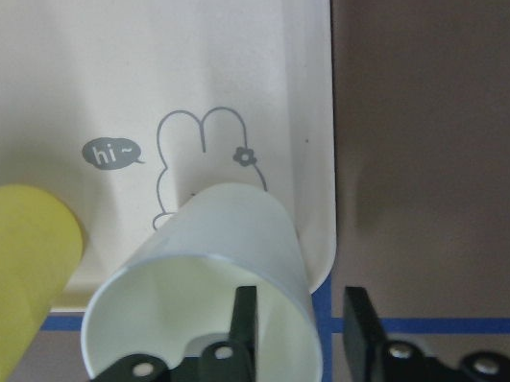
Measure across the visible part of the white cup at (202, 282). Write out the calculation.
True span ≈ 7.0 cm
Edge pixels: (106, 282), (306, 282)
Apparent span = 306 - 106 = 200 px
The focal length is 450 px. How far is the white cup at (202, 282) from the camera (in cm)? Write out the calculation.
Distance = focal length × true span / apparent span = 450 × 7.0 / 200 = 15.8 cm
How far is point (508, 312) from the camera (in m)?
0.225
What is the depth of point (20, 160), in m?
0.213
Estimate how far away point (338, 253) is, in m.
0.220
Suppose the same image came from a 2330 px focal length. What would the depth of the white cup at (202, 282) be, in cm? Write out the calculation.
Distance = focal length × true span / apparent span = 2330 × 7.0 / 200 = 81.5 cm
